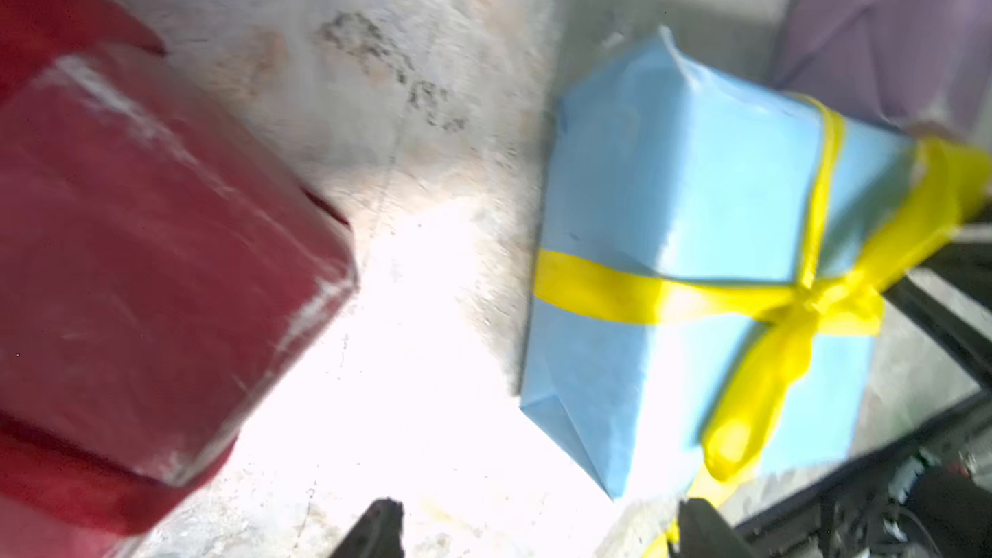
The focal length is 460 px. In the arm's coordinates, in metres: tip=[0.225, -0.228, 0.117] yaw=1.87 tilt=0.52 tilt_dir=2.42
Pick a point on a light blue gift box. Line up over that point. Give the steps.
Light blue gift box: pixel (686, 154)
Where the gripper would land: (420, 329)
Error right in the picture ≈ 0.065 m
Error up in the picture ≈ 0.067 m
Picture right, in the arm's axes = (cos(yaw), sin(yaw)) = (cos(1.87), sin(1.87)) = (-0.295, 0.956)
Picture up, in the arm's axes = (-sin(yaw), cos(yaw)) = (-0.956, -0.295)
Move = error right · picture right + error up · picture up = 0.065 · (-0.295, 0.956) + 0.067 · (-0.956, -0.295) = (-0.083, 0.042) m
Target = tip + move = (0.225, -0.228) + (-0.083, 0.042) = (0.142, -0.186) m
Distance to move = √((-0.083)² + 0.042²) = 0.093 m
Lined up already (within 0.02 m)? 0.093 ≥ 0.02, so no
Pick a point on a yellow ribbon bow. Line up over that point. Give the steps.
Yellow ribbon bow: pixel (805, 309)
Where the gripper would land: (420, 329)
Error right in the picture ≈ 0.119 m
Error up in the picture ≈ 0.016 m
Picture right, in the arm's axes = (cos(yaw), sin(yaw)) = (cos(1.87), sin(1.87)) = (-0.295, 0.956)
Picture up, in the arm's axes = (-sin(yaw), cos(yaw)) = (-0.956, -0.295)
Move = error right · picture right + error up · picture up = 0.119 · (-0.295, 0.956) + 0.016 · (-0.956, -0.295) = (-0.050, 0.109) m
Target = tip + move = (0.225, -0.228) + (-0.050, 0.109) = (0.175, -0.119) m
Distance to move = √((-0.050)² + 0.109²) = 0.120 m
Lined up already (within 0.02 m)? 0.120 ≥ 0.02, so no
